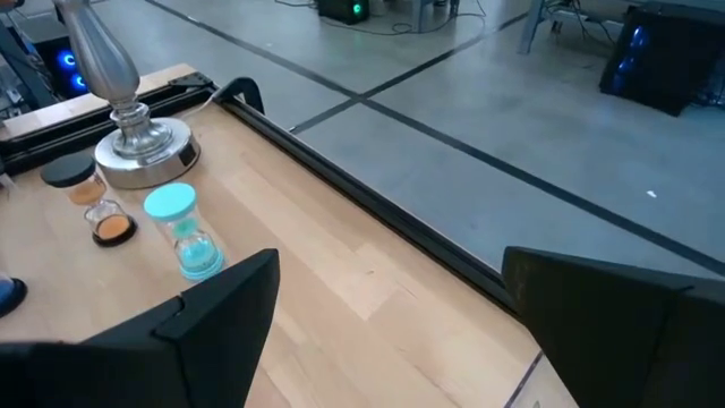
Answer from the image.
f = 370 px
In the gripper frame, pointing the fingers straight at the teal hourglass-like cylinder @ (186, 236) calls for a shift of 18cm to the left and 10cm down.
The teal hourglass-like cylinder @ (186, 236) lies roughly 31cm from the fingertips.
